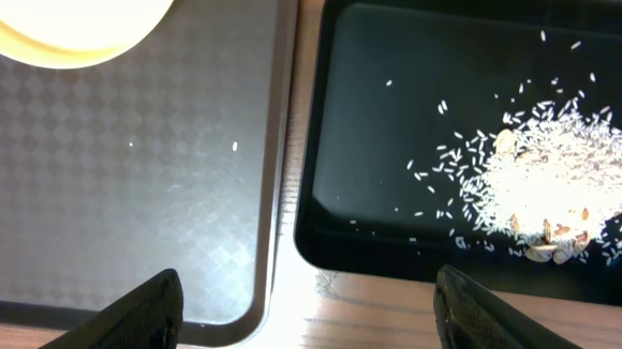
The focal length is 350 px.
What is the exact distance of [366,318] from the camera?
0.303 meters

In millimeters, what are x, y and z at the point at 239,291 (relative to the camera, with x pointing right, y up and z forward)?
(-60, -99, 293)

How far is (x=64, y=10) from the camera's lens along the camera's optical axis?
226mm

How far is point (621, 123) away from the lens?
0.249 meters

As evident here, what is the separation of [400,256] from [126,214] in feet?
0.714

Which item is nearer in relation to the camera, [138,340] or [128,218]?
[138,340]

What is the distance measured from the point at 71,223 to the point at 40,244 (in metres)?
0.037

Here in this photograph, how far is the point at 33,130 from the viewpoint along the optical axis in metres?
0.255

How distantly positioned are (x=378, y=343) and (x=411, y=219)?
12.2 centimetres

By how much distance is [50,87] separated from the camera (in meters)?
0.246

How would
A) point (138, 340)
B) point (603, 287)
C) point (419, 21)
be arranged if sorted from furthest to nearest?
point (603, 287) > point (419, 21) > point (138, 340)

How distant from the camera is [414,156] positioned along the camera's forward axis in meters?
0.258

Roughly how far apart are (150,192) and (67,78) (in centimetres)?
10.1

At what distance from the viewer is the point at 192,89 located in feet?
0.807

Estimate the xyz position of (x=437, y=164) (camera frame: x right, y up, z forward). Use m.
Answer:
(0.093, 0.008, 0.259)

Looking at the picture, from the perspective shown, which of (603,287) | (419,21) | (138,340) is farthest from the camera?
(603,287)

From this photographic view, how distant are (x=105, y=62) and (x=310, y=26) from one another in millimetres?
147

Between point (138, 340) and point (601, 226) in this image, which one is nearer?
point (138, 340)

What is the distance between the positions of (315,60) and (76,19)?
16.5cm

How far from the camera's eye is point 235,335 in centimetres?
29.5

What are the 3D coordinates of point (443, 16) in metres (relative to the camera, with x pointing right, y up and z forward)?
(0.088, 0.105, 0.230)

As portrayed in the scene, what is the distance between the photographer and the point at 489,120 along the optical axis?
0.249 m
